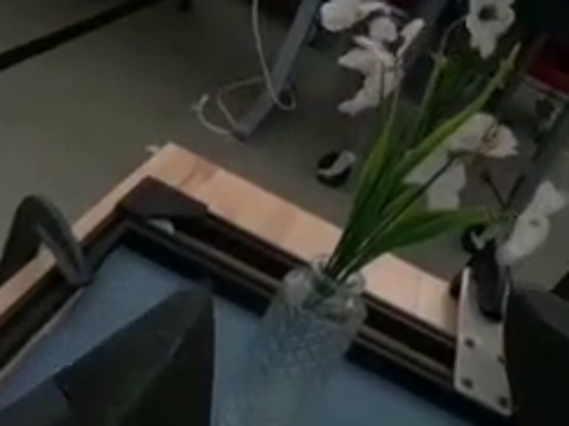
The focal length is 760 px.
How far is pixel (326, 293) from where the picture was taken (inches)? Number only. 17.3
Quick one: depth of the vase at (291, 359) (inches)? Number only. 17.6
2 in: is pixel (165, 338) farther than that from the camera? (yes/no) Yes
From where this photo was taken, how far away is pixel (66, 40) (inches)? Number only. 113.0
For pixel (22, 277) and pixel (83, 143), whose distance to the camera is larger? pixel (83, 143)
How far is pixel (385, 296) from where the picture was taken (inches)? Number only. 27.1
